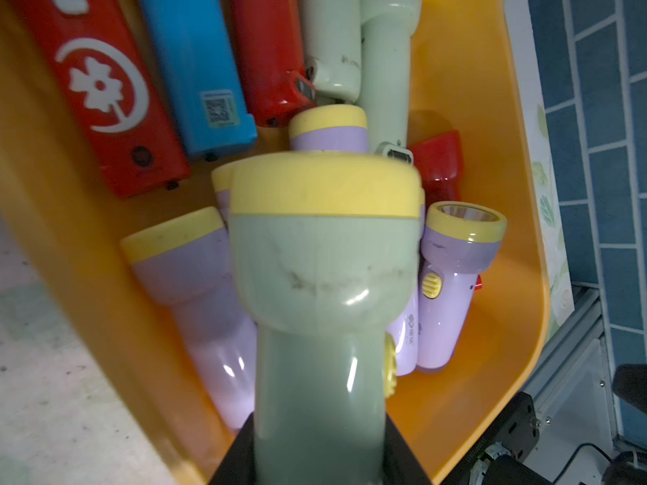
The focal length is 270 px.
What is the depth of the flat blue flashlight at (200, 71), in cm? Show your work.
Real span ≈ 3.3 cm
Endpoints: (164, 83), (234, 62)
Span in pixels = sqrt((234 - 164)^2 + (83 - 62)^2) = 73 px
Depth = focal length * real span / span in pixels = 270 * 3.3 / 73 = 12.2 cm
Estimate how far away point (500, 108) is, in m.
0.175
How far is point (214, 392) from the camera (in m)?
0.136
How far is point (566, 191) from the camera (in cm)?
38.2
